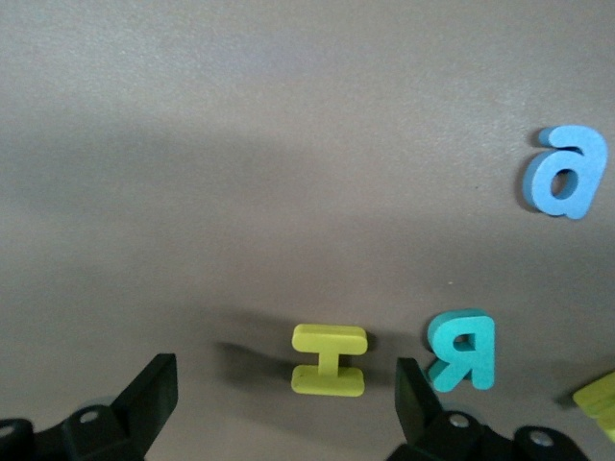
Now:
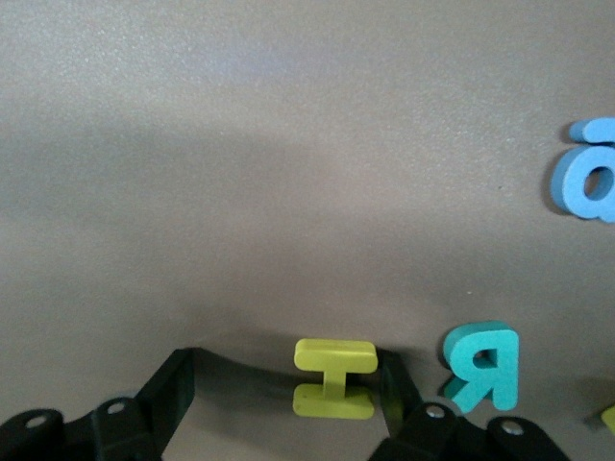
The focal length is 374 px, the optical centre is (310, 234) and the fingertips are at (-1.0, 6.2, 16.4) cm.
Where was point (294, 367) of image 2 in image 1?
[292, 348]
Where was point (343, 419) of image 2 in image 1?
[337, 396]
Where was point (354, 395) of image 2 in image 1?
[346, 374]
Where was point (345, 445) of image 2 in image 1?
[340, 419]
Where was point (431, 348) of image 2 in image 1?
[416, 332]
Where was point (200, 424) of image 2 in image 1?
[206, 401]
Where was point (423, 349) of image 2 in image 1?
[408, 333]
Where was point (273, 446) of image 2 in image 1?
[275, 420]
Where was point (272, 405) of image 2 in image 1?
[272, 383]
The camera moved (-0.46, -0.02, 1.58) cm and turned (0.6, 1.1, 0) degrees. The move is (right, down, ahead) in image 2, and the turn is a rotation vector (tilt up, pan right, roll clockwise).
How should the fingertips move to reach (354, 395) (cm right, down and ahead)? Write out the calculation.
In image 1: (346, 374)
Lens distortion: small
With the camera's turn undone = (346, 374) rotated by (-0.6, -1.1, 0) degrees = (339, 378)
Disparity in y = 378 - 395 = -17 px
Pixels from centre = 378 - 234 = 144 px
Depth = (focal length * move down - pixels from centre * move ahead) / disparity = (374 * (-0.02) - 144 * 1.58) / (-17) = (-7.48 - 227.52) / (-17) = -235 / (-17) = 13.8 cm
Right of the camera = (x - centre x) * depth / focal length = (354 - 310) * 13.8 / 374 = 1.6 cm
Down from the camera = (y - centre y) * depth / focal length = (395 - 234) * 13.8 / 374 = 5.9 cm
Offset = (right, down, depth) - fingertips = (1.6, 5.9, 13.8) - (-1.0, 6.2, 16.4) = (2.6, -0.3, -2.6) cm
Would the fingertips close on that exact spot? maybe
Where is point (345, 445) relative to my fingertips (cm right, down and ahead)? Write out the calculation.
In image 1: (340, 419)
Lens distortion: small
With the camera's turn undone = (340, 419) rotated by (-0.6, -1.1, 0) degrees = (333, 424)
Disparity in y = 424 - 445 = -21 px
Pixels from centre = 424 - 234 = 190 px
Depth = (focal length * move down - pixels from centre * move ahead) / disparity = (374 * (-0.02) - 190 * 1.58) / (-21) = (-7.48 - 300.2) / (-21) = -307.68 / (-21) = 14.7 cm
Right of the camera = (x - centre x) * depth / focal length = (345 - 310) * 14.7 / 374 = 1.4 cm
Down from the camera = (y - centre y) * depth / focal length = (445 - 234) * 14.7 / 374 = 8.3 cm
Offset = (right, down, depth) - fingertips = (1.4, 8.3, 14.7) - (-1.0, 6.2, 16.4) = (2.4, 2.1, -1.7) cm
Would the fingertips close on that exact spot? no
